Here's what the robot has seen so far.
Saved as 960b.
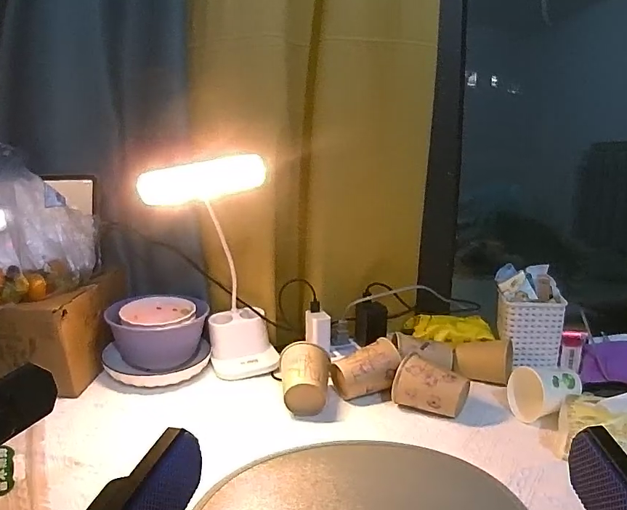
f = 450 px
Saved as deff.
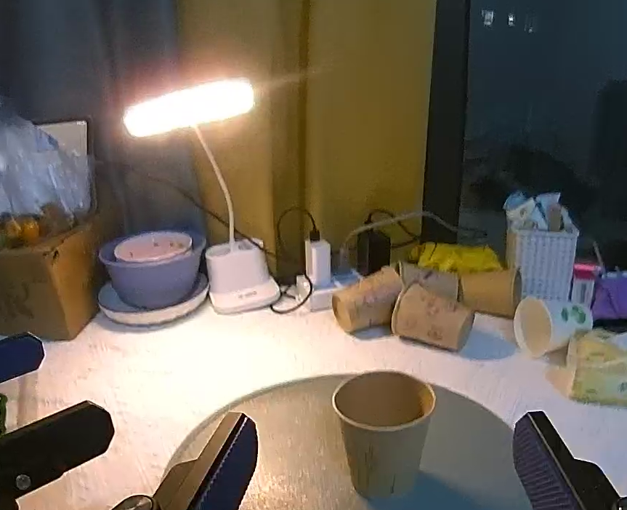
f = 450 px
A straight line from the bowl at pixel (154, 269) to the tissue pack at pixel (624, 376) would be 57.7 centimeters long.
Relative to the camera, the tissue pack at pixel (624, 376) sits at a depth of 35.3 centimeters.
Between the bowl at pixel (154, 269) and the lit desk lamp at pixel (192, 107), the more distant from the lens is the bowl.
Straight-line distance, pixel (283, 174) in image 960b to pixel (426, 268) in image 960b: 28.0 centimeters.
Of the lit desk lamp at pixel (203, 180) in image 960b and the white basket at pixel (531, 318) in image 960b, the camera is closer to the lit desk lamp.
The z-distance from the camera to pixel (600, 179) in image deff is 76.8 centimeters.
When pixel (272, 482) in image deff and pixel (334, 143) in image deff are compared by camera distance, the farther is pixel (334, 143) in image deff.
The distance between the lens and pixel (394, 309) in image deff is 52.2 centimeters.
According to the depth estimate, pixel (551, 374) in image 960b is 48.0 centimeters from the camera.
